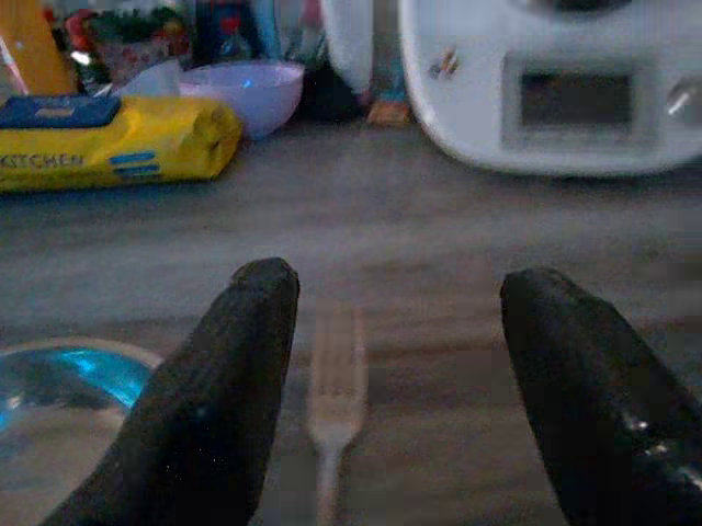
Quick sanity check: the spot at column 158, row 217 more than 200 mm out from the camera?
yes
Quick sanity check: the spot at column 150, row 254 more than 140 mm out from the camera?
yes
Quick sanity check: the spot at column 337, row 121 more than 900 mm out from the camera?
no
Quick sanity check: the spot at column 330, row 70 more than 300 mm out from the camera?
yes
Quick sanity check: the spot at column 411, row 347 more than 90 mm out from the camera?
yes
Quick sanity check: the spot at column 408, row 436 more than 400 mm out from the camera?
no
